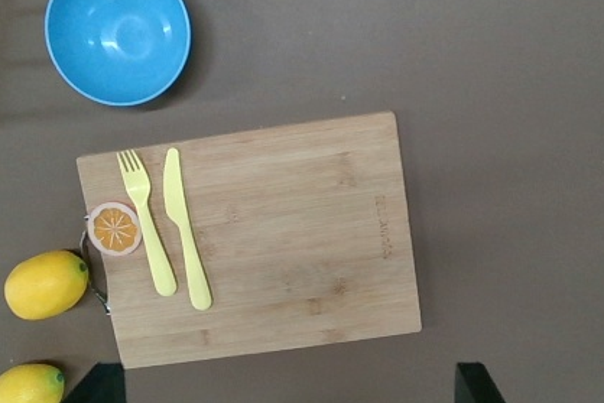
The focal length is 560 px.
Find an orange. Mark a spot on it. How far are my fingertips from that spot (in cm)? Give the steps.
Where the fingertips would meet: pixel (291, 375), depth ≈ 16.4 cm
Orange: pixel (114, 233), depth ≈ 57.9 cm
Ahead = object depth − fingertip depth = 57.9 − 16.4 = 41.5 cm
Right of the fingertips ≈ -20.9 cm
Down from the fingertips ≈ 1.0 cm
Total distance = √(ahead² + right² + down²) = √(41.5² + (-20.9)² + 1.0²) = 46.5 cm
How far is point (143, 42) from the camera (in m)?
0.555
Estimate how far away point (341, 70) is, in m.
0.568
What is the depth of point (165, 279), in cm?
58.5
